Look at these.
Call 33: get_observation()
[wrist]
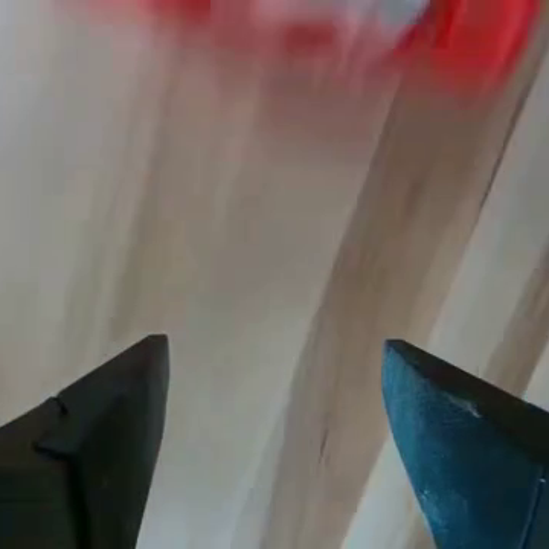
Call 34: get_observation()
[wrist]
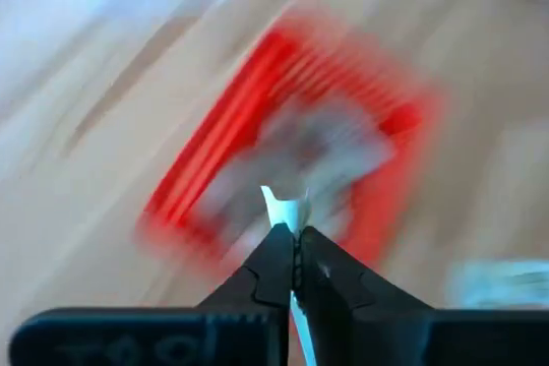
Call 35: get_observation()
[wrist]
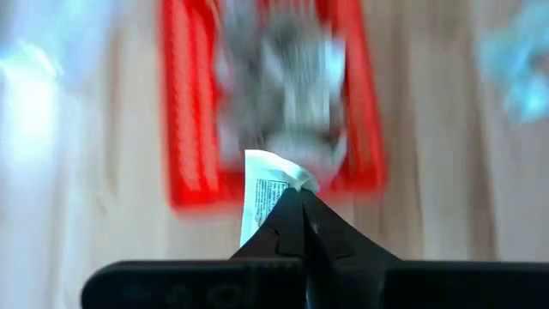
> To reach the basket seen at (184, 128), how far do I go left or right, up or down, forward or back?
left: 6.5 cm, up: 1.5 cm, forward: 6.5 cm
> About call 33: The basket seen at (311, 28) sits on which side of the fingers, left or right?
right
